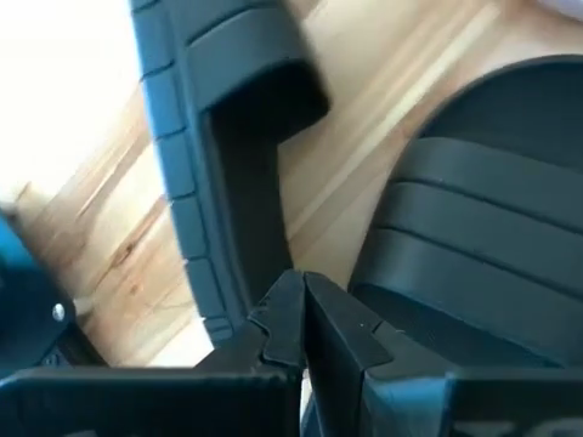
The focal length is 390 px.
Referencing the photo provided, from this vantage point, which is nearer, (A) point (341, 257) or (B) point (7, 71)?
(A) point (341, 257)

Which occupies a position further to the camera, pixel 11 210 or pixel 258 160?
pixel 11 210

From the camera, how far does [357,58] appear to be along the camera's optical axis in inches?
9.39

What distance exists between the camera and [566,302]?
15.5 centimetres

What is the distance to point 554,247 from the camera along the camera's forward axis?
0.16m

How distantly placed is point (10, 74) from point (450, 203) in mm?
340

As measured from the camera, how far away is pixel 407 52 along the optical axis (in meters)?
0.23

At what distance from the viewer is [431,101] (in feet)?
0.75

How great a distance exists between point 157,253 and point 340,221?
0.13m

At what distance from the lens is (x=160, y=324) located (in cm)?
26.1

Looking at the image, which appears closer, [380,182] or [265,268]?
[265,268]

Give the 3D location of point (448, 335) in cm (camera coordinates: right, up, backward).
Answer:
(6.5, -4.9, -16.5)

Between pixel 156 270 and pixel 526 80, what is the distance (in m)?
0.24

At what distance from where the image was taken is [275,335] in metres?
0.07

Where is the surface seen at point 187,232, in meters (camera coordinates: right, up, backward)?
(-0.043, -0.006, -0.162)

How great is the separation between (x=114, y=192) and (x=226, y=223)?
15.4 centimetres

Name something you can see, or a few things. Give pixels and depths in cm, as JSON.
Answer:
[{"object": "black slide", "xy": [198, 157], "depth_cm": 15.9}]

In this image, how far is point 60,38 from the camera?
11.53 inches
